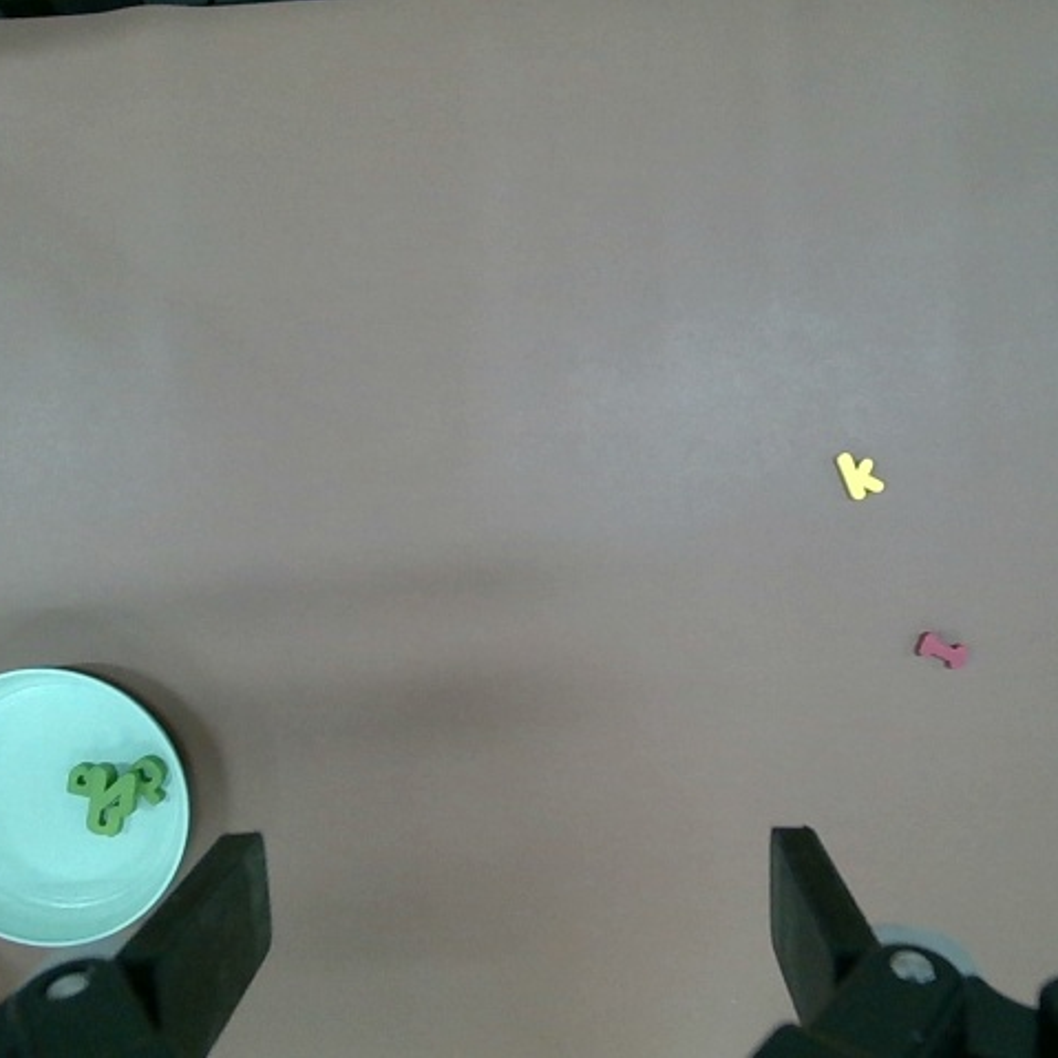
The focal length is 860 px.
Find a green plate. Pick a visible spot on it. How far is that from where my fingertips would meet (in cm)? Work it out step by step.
Where the fingertips would meet: at (520, 842), depth ≈ 16.4 cm
Green plate: at (9, 853), depth ≈ 61.4 cm
Ahead = object depth - fingertip depth = 61.4 - 16.4 = 45.0 cm
Right of the fingertips ≈ -40.1 cm
Down from the fingertips ≈ 17.4 cm
Straight-line distance = √(ahead² + right² + down²) = √(45.0² + (-40.1)² + 17.4²) = 62.7 cm
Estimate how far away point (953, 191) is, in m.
0.577
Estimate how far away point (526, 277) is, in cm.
58.6
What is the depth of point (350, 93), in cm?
57.9
